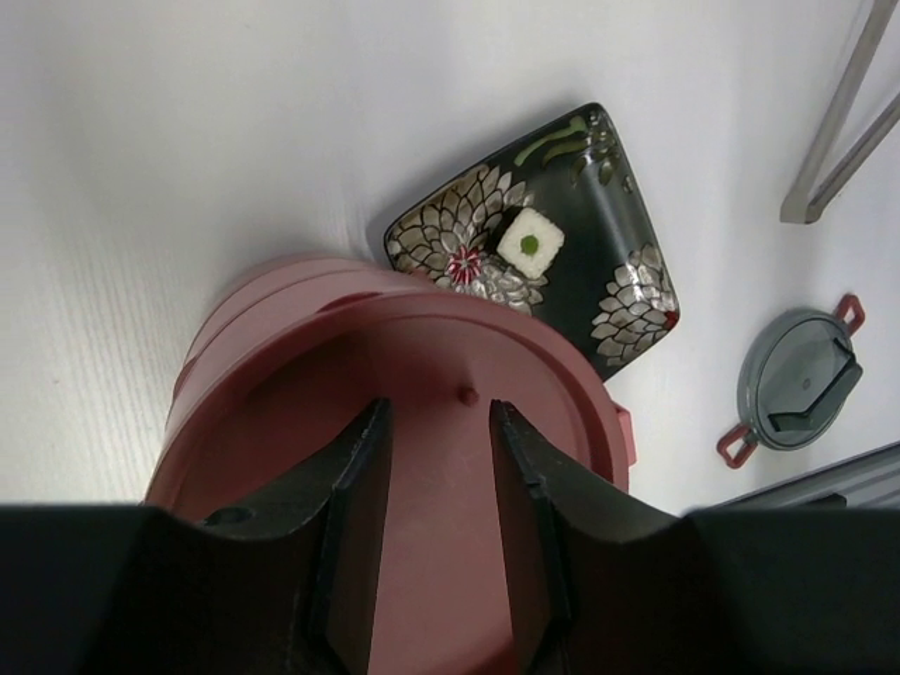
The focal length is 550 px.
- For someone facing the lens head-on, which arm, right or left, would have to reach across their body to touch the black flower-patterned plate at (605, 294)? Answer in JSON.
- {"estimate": "right"}
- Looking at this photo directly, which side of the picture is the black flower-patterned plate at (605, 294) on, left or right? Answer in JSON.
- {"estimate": "right"}
